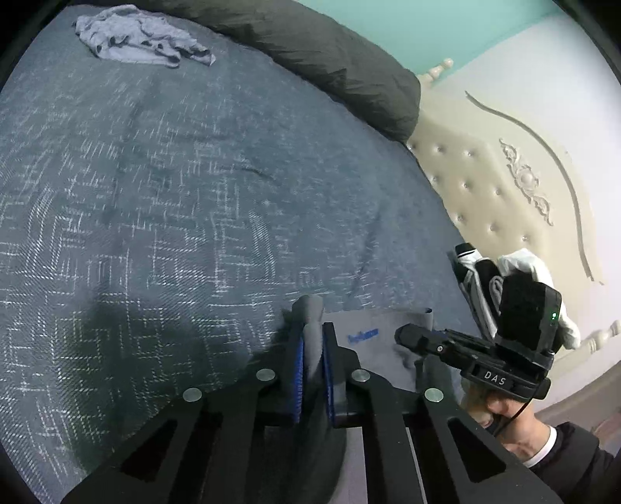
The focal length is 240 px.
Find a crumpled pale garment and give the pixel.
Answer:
(140, 37)

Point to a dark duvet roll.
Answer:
(330, 50)

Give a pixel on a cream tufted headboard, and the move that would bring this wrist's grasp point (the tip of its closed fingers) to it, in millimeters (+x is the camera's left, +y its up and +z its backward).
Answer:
(484, 186), offset (-648, 330, -549)

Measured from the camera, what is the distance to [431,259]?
40.5 centimetres

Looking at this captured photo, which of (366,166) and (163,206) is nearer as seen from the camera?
(163,206)

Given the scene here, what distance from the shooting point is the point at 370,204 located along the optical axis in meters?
0.322

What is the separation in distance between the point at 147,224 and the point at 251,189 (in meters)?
0.084

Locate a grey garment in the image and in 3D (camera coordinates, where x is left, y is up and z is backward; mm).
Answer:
[372,341], at (-43, -54, -159)

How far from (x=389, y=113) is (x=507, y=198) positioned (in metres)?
0.526

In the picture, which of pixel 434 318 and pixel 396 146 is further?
pixel 396 146

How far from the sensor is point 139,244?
3.55 inches

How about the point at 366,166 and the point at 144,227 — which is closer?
the point at 144,227

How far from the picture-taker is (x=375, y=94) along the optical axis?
55.8cm

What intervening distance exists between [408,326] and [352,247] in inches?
3.61

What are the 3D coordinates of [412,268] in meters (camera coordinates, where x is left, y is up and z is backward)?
(-0.145, -0.004, -0.321)

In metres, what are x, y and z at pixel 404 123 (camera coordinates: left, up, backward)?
(-0.322, 0.491, -0.675)

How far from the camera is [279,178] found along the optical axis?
0.197 metres

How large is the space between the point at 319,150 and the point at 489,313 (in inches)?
18.86

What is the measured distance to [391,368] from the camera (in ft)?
0.507

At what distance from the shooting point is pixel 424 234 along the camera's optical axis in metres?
0.448

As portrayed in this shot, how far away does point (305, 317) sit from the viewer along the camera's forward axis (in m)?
0.125

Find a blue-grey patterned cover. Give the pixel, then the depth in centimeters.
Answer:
(174, 193), 11.6 centimeters
